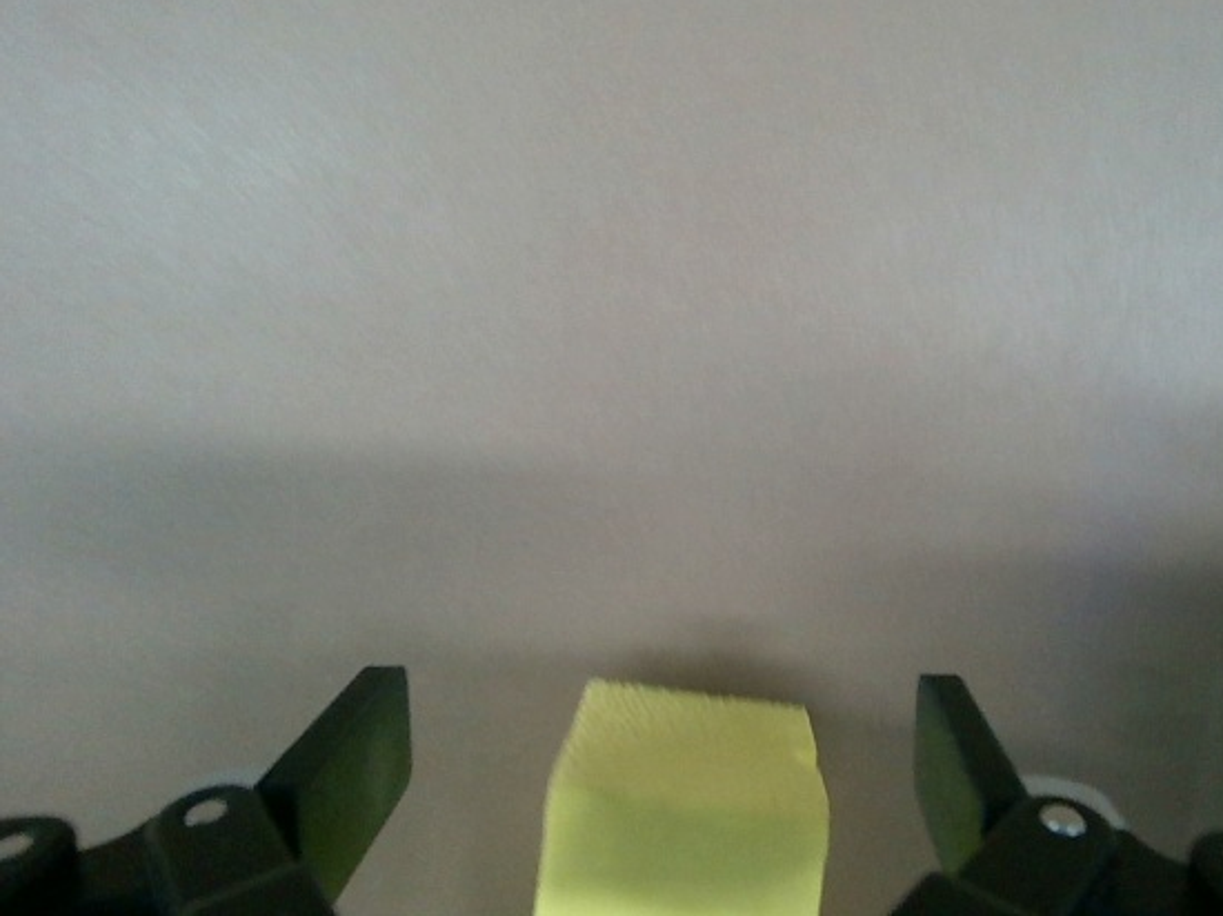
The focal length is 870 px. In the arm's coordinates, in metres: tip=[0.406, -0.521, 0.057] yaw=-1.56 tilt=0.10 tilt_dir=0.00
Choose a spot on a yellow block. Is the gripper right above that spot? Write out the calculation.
Yellow block: pixel (681, 801)
Going straight down, the gripper lands at: (680, 629)
Error right in the picture ≈ 0.003 m
Error up in the picture ≈ -0.020 m
Picture right, in the arm's axes = (cos(yaw), sin(yaw)) = (cos(-1.56), sin(-1.56)) = (0.011, -1.000)
Picture up, in the arm's axes = (-sin(yaw), cos(yaw)) = (1.000, 0.011)
Move = error right * picture right + error up * picture up = 0.003 * (0.011, -1.000) + (-0.020) * (1.000, 0.011) = (-0.020, -0.003) m
Target = tip + move = (0.406, -0.521) + (-0.020, -0.003) = (0.386, -0.524) m
Distance to move = sqrt((-0.020)^2 + (-0.003)^2) = 0.02022 m
Lined up (within 0.02 m)? 0.02022 >= 0.02, so no
